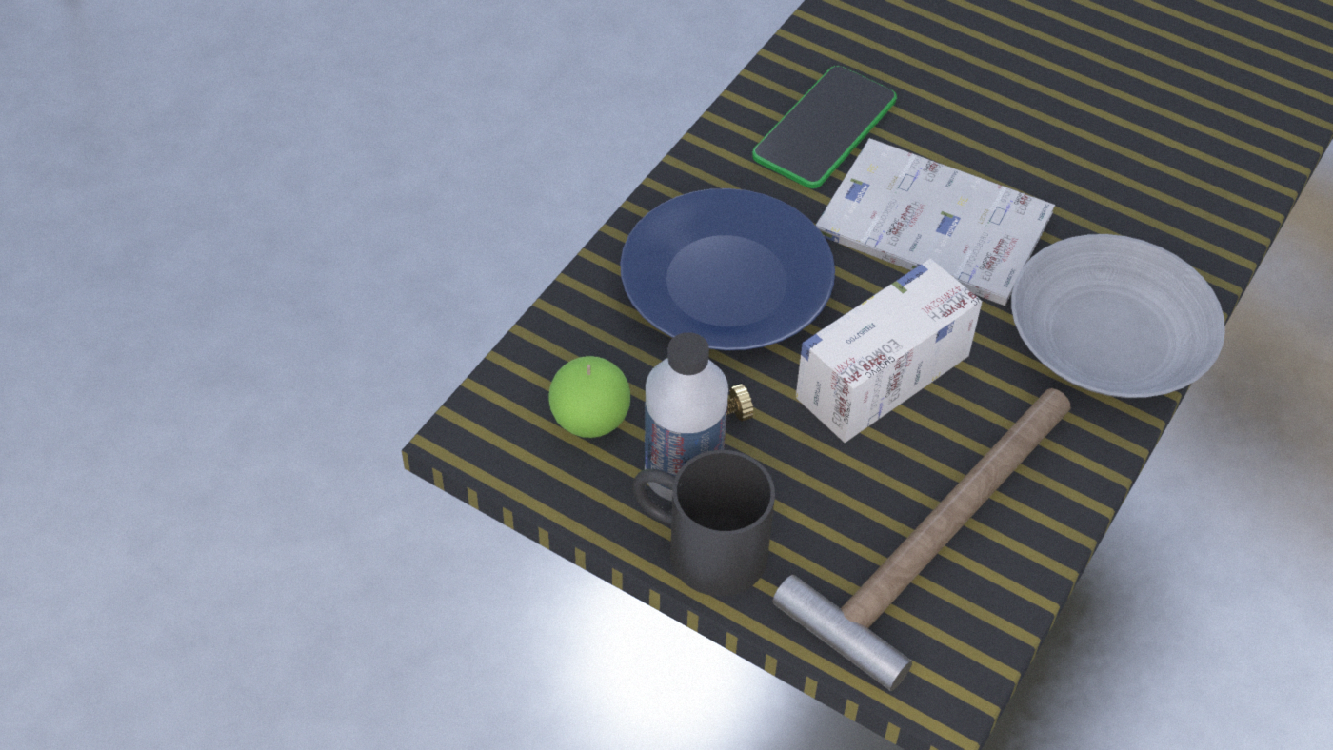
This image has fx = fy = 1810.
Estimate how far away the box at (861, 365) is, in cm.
146.6
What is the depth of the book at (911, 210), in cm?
160.5
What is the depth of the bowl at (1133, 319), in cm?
148.2
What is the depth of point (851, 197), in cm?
161.5
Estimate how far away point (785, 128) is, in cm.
166.9
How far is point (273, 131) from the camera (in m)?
2.82
